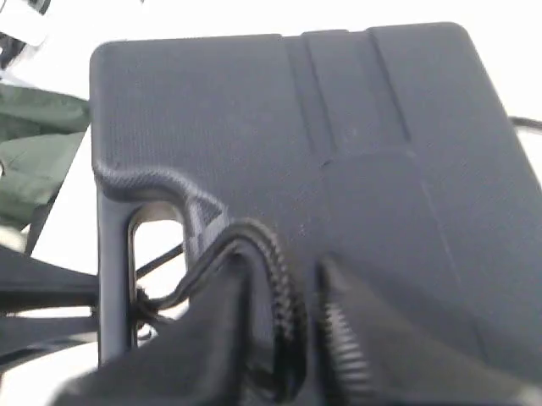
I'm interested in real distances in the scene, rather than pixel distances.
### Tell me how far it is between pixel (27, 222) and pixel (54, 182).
I'd say 105 millimetres.

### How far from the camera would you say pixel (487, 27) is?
Maybe 285 millimetres.

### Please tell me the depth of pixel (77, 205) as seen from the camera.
538 millimetres, roughly.

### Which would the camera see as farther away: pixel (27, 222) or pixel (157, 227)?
Pixel (27, 222) is more distant.

